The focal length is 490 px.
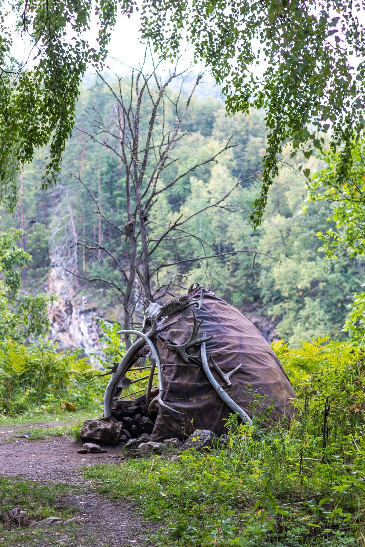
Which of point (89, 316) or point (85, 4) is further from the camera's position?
point (89, 316)

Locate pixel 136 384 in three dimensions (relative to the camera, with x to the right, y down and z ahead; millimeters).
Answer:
(-880, 2131, 9328)

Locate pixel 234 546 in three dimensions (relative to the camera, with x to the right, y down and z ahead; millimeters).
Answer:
(278, 1455, 2590)

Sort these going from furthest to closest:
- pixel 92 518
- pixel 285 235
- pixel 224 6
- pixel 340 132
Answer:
pixel 285 235, pixel 224 6, pixel 340 132, pixel 92 518

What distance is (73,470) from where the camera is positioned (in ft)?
15.3

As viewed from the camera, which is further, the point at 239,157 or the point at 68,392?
the point at 239,157

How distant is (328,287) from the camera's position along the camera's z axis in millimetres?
42062

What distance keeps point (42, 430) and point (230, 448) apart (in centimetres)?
339

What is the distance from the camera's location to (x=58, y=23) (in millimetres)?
4664

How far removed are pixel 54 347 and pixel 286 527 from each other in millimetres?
9309

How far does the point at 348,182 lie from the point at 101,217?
5496 cm

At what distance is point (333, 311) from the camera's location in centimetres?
4075

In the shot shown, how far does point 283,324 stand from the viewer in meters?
44.7

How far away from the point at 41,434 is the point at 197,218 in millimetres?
52615

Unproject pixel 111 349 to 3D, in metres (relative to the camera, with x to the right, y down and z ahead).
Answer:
(-1.63, 1.75, 11.11)

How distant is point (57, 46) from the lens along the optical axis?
467cm

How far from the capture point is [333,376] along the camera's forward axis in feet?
18.3

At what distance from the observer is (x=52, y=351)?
10.8 metres

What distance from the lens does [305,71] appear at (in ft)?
12.0

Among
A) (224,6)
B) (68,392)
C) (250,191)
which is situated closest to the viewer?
(224,6)

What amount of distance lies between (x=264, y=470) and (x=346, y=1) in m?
3.83

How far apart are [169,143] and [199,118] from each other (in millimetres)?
68791

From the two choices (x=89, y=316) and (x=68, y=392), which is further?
(x=89, y=316)
